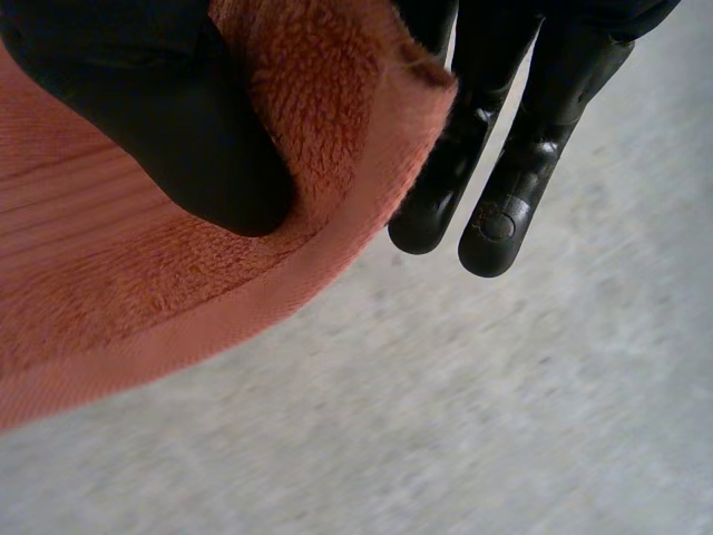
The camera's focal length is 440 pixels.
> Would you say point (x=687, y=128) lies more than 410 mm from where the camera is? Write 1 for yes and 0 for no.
1
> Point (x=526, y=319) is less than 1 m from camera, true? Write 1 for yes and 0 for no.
1
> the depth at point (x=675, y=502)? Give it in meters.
0.784 m
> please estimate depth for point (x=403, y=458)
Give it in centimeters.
59.3 cm
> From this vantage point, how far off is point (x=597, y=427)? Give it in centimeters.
72.5 cm
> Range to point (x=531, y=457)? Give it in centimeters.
67.2 cm
